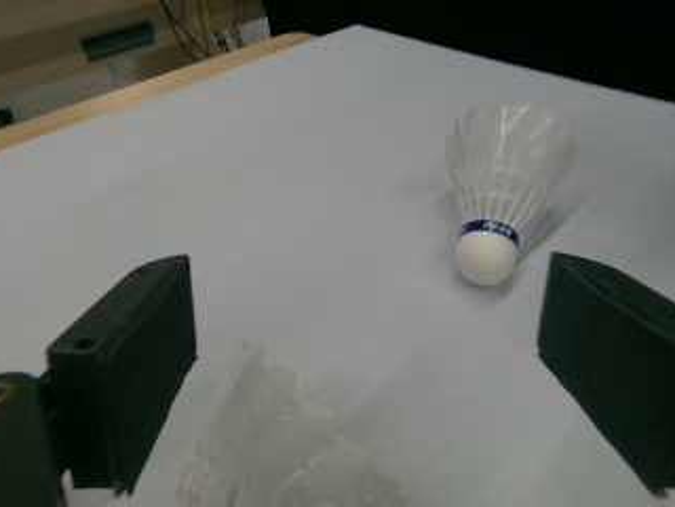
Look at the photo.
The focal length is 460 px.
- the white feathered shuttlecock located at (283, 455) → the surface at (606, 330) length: 10.4 cm
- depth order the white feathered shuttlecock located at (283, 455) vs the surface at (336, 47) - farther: the surface at (336, 47)
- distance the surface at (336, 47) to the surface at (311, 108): 13.6 cm
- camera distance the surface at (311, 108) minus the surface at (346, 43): -10.8 cm
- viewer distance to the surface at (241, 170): 28.6 cm
